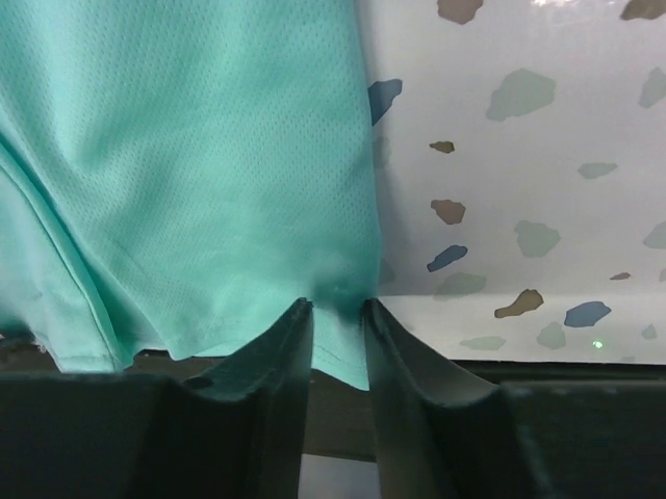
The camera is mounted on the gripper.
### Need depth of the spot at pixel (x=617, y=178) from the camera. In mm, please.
104 millimetres.

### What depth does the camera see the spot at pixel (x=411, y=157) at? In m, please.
0.113 metres.

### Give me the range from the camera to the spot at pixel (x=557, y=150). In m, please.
0.103 metres.

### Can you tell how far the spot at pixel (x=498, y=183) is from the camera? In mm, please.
113 millimetres.

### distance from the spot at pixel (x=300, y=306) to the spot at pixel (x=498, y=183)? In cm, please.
7.0 centimetres.

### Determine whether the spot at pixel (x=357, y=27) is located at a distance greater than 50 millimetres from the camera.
Yes.

